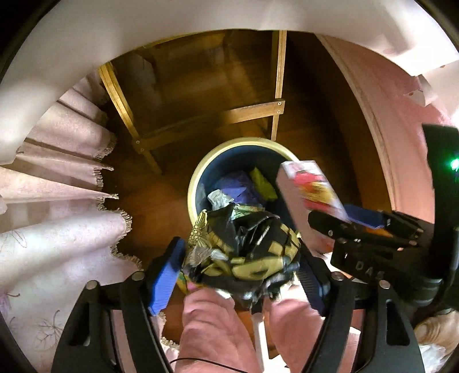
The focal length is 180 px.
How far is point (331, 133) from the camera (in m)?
0.558
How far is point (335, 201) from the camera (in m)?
0.161
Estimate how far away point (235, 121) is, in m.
0.409
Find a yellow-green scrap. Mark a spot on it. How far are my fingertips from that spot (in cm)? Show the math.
Where the fingertips would meet: at (236, 240), depth ≈ 13.1 cm
Yellow-green scrap: at (264, 183), depth ≈ 44.6 cm
Ahead = object depth - fingertip depth = 44.6 - 13.1 = 31.5 cm
Right of the fingertips ≈ 7.0 cm
Down from the fingertips ≈ -6.2 cm
Distance = sqrt(ahead^2 + right^2 + down^2) = sqrt(31.5^2 + 7.0^2 + (-6.2)^2) = 32.9 cm
